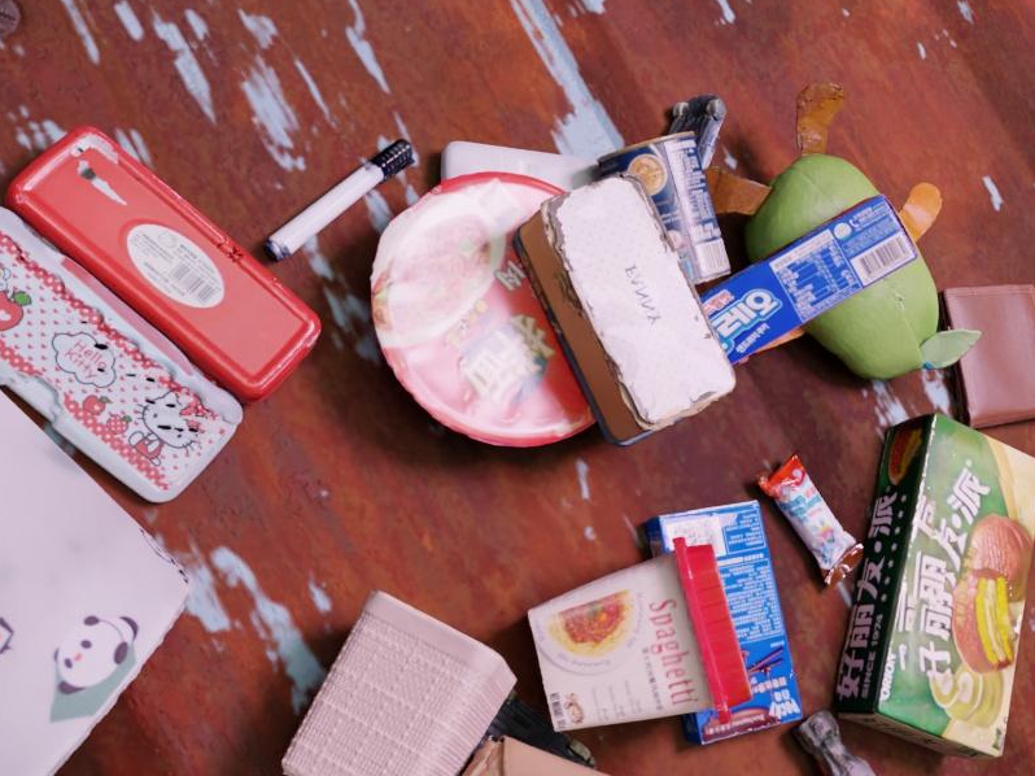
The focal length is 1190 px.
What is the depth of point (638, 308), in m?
0.765
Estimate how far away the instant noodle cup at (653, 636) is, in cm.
76.8
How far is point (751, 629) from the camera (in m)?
0.838
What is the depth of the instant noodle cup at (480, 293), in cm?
82.1
